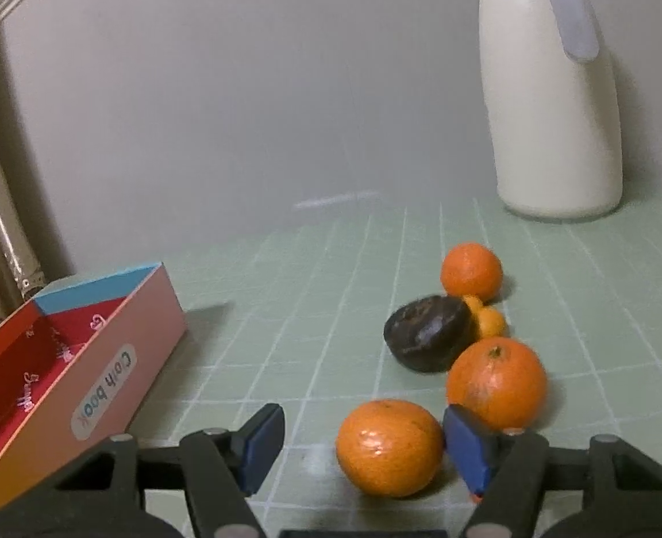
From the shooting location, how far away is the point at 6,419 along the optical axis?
0.878 ft

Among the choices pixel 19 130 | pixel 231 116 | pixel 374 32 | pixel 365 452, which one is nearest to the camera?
pixel 365 452

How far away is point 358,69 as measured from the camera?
1.517ft

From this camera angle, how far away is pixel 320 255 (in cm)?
40.9

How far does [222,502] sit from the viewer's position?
0.06m

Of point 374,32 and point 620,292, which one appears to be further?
point 374,32

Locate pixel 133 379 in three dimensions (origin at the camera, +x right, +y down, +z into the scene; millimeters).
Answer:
(-129, 68, 251)

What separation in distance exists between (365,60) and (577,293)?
0.35 meters

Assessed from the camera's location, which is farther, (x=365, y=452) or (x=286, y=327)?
(x=286, y=327)

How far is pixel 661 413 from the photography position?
139mm

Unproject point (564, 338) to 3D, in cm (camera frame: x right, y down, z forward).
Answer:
(12.8, 3.6, 20.7)

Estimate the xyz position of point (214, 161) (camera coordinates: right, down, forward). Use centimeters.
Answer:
(-16.0, -14.7, 55.7)

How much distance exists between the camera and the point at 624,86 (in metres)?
0.38

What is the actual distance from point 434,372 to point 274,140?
15.66 inches

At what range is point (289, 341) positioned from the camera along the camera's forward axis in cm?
28.2

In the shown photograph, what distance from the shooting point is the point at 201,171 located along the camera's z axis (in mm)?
567

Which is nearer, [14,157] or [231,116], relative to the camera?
[231,116]

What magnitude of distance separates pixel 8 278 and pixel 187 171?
17.49 inches

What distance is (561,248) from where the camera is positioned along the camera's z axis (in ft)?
0.99

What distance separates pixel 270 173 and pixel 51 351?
34.0 centimetres

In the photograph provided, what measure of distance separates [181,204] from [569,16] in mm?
535

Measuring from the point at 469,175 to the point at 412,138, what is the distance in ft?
0.26

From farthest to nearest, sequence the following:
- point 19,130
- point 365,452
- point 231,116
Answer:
point 19,130
point 231,116
point 365,452
